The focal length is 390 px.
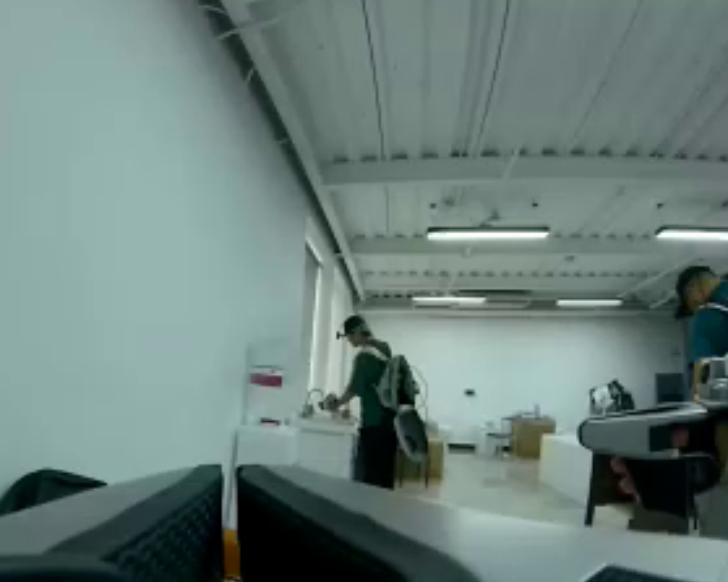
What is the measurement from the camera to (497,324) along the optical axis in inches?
238.75

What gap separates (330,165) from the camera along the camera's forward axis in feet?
10.141

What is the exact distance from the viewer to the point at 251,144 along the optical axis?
2.002 meters

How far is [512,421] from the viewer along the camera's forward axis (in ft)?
19.267

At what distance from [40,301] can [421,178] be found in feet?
9.102

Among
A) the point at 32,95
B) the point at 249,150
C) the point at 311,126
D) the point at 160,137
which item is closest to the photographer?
the point at 32,95

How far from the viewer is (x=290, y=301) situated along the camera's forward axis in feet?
9.175

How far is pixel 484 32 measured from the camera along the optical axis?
6.170 feet

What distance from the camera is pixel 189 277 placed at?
1.345m

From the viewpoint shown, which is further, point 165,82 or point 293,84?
point 293,84

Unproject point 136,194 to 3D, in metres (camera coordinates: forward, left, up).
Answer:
(1.008, 0.655, 0.294)

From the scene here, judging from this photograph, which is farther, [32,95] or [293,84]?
[293,84]

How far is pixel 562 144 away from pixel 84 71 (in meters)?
3.076

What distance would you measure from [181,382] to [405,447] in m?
2.380

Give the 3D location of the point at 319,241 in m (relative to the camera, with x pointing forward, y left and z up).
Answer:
(3.841, 0.416, 0.482)

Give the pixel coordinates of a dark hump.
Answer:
(43, 491)

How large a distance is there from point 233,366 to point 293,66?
5.509 feet

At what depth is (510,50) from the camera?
1997mm
